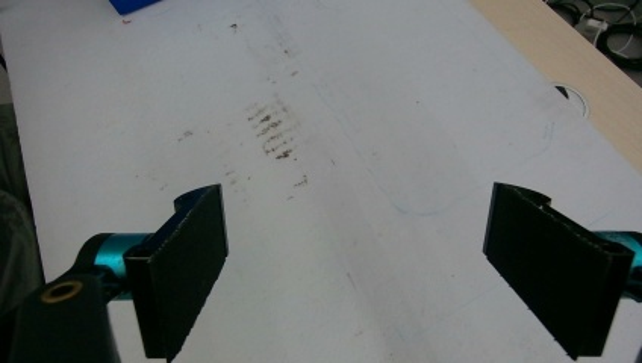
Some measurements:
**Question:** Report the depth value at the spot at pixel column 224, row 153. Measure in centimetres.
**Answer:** 32.2 cm.

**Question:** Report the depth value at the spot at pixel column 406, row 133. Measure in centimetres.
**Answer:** 31.5 cm.

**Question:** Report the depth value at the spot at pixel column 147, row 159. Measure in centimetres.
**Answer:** 32.6 cm.

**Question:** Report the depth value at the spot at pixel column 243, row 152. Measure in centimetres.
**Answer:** 32.1 cm.

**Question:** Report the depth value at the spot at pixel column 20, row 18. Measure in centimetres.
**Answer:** 41.4 cm.

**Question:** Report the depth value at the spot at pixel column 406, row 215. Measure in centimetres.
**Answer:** 28.7 cm.

